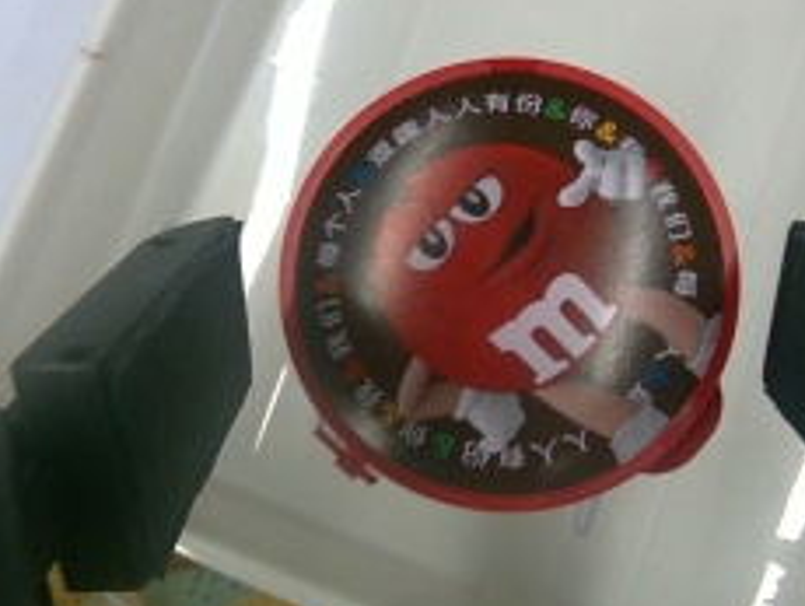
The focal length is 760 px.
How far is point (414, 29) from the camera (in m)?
0.195
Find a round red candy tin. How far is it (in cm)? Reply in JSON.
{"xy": [512, 250], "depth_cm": 10.4}
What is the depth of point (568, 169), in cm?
10.6
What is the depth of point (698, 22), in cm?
18.8
